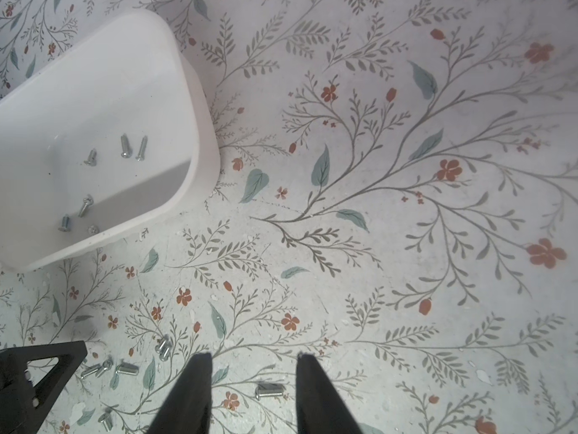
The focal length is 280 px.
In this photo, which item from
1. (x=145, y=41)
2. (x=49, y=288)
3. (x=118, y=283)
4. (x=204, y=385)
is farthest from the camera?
(x=49, y=288)

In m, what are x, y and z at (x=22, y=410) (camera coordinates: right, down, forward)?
(-0.190, 0.129, 0.181)

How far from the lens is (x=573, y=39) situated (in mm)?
212

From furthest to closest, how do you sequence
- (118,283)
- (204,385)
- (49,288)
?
1. (49,288)
2. (118,283)
3. (204,385)

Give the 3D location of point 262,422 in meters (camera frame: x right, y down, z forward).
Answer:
(-0.025, 0.165, 0.248)

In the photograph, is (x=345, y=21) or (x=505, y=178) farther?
(x=345, y=21)

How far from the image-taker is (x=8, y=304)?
319mm

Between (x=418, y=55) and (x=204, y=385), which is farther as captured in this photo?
(x=418, y=55)

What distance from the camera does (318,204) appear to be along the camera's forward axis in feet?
0.800

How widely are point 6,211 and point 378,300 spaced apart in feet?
1.206

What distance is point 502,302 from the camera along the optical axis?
8.51 inches

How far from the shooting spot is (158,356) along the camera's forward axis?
271mm

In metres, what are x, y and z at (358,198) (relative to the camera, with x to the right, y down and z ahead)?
(0.054, -0.015, 0.237)

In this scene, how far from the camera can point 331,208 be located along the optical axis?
24.1 centimetres

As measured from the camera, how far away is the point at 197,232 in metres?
0.267

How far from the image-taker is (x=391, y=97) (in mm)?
235

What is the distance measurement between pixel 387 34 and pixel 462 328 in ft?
0.704

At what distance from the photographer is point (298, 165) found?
248 millimetres

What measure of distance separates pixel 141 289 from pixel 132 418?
0.123 metres

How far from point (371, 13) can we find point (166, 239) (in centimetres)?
26.3

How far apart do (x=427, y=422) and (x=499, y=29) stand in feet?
0.880

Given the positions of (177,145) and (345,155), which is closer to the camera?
(345,155)
